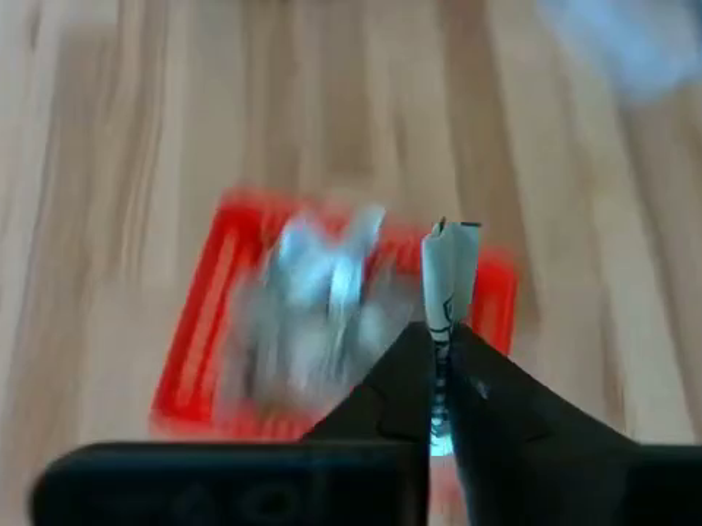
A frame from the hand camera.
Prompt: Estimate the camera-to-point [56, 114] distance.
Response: Around 0.307 metres.

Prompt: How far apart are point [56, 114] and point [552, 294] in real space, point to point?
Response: Around 0.327 metres.

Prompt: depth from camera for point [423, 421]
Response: The camera is 0.063 metres from point [423, 421].

